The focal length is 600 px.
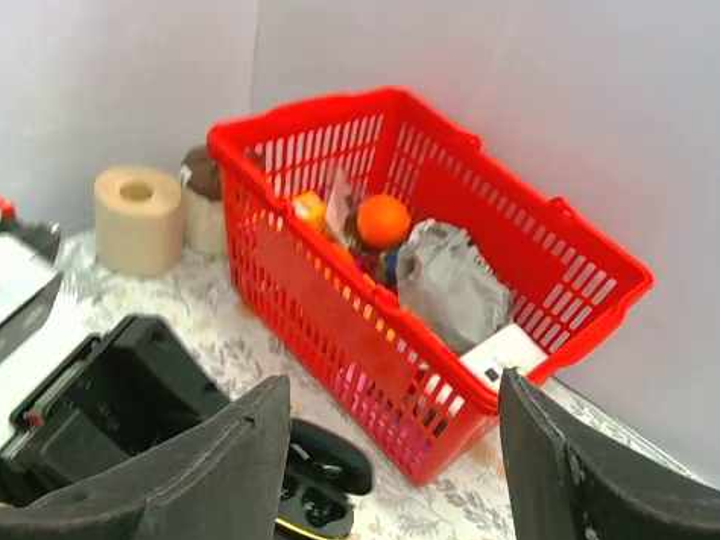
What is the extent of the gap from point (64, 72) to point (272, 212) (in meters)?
0.354

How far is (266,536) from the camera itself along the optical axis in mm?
119

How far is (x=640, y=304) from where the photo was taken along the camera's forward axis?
2.463 feet

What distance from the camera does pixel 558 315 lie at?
0.760m

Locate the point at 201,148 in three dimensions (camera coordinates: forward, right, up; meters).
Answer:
(0.850, -0.217, 0.166)

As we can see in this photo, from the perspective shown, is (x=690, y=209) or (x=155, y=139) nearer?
(x=690, y=209)

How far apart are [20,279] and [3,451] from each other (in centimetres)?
6.6

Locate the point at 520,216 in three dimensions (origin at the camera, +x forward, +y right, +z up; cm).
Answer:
(76.5, 20.7, 6.8)

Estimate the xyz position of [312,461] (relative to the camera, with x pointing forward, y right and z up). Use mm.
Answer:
(248, -20, -81)

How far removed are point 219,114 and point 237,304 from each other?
0.354 metres

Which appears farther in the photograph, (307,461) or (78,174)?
(78,174)

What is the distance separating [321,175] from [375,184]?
11.1 centimetres

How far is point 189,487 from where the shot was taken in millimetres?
79

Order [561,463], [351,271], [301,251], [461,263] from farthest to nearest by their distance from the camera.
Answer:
1. [461,263]
2. [301,251]
3. [351,271]
4. [561,463]

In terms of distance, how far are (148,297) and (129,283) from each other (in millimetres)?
34

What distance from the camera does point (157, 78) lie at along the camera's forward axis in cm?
86.9

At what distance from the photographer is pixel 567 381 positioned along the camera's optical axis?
0.860 m

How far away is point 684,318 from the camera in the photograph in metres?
0.721

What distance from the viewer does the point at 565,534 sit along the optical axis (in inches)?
3.37

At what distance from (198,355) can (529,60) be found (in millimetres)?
541

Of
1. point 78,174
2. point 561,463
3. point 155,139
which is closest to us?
point 561,463

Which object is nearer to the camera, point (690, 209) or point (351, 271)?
point (351, 271)

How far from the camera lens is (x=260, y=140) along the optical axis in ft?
2.387
